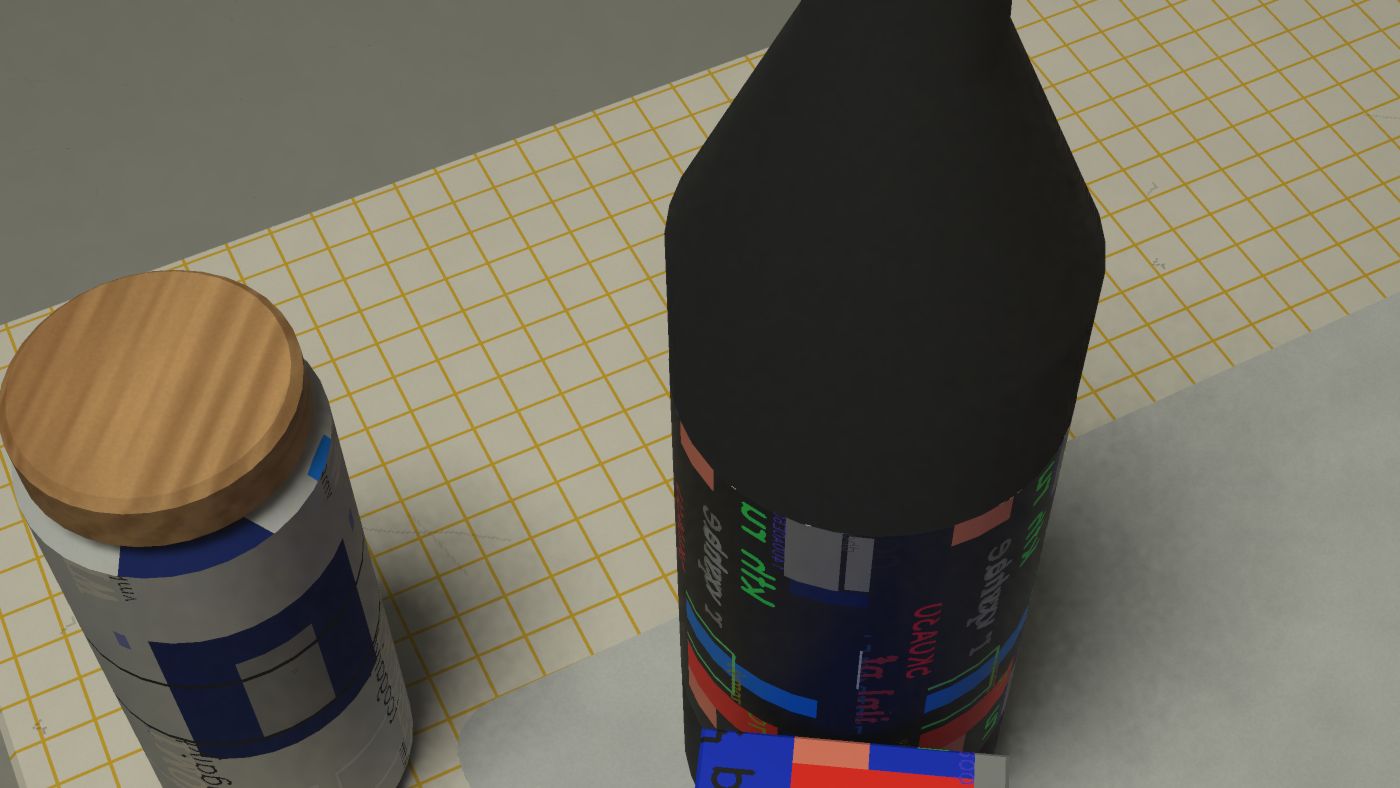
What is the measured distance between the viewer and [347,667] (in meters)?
0.437

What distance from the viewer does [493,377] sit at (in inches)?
22.47

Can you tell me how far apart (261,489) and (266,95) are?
63.13 inches

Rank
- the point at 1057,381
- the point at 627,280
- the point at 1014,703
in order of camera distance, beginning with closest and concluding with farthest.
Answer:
the point at 1057,381 → the point at 1014,703 → the point at 627,280

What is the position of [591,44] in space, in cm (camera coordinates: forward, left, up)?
(195.5, 10.3, 33.2)

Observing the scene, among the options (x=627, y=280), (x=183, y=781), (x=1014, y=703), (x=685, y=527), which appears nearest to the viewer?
(x=685, y=527)

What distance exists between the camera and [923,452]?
1.120ft

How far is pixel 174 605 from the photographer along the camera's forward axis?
38.8cm

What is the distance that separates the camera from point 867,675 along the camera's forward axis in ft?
1.321

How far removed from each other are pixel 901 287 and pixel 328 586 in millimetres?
151

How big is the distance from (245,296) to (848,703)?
0.143m

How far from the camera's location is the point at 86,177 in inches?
73.30

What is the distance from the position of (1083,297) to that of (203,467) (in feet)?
0.519

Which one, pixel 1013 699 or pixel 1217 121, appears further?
pixel 1217 121

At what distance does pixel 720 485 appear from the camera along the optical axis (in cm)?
37.2

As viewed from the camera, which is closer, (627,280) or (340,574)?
(340,574)

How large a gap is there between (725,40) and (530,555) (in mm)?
1470

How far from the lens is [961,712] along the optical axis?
0.430 meters

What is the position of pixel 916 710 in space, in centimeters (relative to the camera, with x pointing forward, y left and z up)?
(41.8, -4.4, -6.4)

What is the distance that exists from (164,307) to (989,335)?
0.161m

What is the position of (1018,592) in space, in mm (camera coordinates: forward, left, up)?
(406, -63, -39)

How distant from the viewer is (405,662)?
0.518m

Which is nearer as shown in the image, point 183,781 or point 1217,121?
point 183,781
